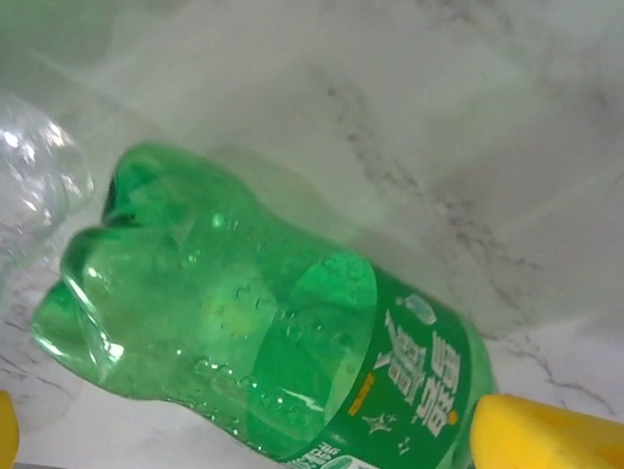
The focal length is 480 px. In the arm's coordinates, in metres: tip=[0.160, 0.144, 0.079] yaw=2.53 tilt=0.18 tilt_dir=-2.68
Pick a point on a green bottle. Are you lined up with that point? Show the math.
Green bottle: at (254, 351)
Going straight down, the gripper lands at: (238, 365)
Offset right in the picture ≈ 0.004 m
Offset up in the picture ≈ 0.003 m
Picture right, in the arm's axes = (cos(yaw), sin(yaw)) = (cos(2.53), sin(2.53)) = (-0.819, 0.574)
Picture up, in the arm's axes = (-sin(yaw), cos(yaw)) = (-0.574, -0.819)
Move = offset right · picture right + offset up · picture up = 0.004 · (-0.819, 0.574) + 0.003 · (-0.574, -0.819) = (-0.005, 0.000) m
Target = tip + move = (0.160, 0.144) + (-0.005, 0.000) = (0.155, 0.144) m
Length of the move = √((-0.005)² + 0.000²) = 0.005 m
Lined up (within 0.02 m)? 0.005 < 0.02, so yes
